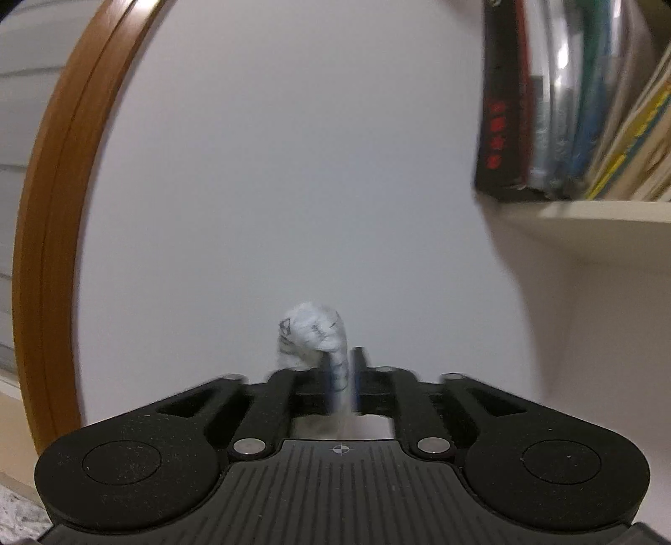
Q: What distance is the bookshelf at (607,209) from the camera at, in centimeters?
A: Roughly 20.2 centimeters
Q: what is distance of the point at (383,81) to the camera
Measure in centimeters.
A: Roughly 26.0 centimeters
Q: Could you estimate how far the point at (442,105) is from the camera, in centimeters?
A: Roughly 28.6 centimeters
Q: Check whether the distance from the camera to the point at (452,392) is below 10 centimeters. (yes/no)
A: Yes
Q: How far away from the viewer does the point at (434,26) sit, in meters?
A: Roughly 0.267 meters
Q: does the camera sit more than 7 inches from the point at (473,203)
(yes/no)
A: Yes
